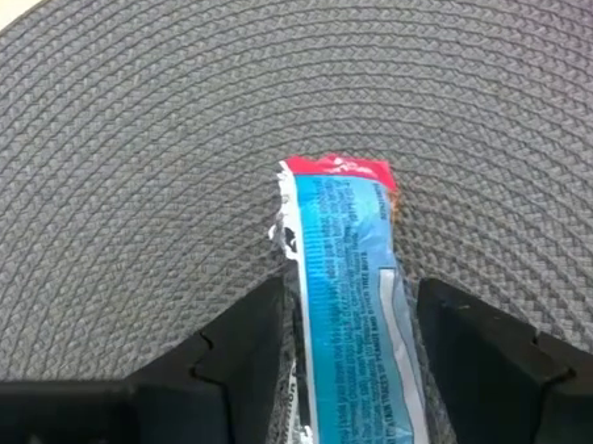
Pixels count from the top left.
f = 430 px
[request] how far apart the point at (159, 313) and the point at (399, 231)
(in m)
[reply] 0.073 meters
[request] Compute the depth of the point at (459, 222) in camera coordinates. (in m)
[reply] 0.121 meters
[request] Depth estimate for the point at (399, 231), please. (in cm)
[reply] 12.3 centimeters
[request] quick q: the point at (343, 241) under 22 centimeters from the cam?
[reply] yep
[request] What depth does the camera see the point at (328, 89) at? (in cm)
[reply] 13.7 centimeters
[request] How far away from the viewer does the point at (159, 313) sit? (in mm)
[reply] 123 millimeters
